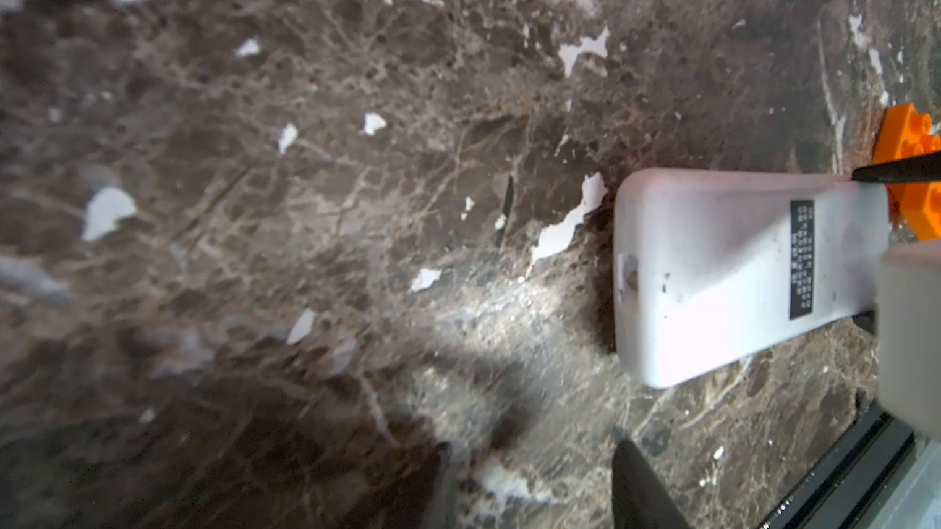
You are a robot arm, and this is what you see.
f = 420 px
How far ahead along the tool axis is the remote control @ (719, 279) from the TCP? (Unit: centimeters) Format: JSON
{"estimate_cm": 3.8}
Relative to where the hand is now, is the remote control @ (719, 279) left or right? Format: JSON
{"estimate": "right"}
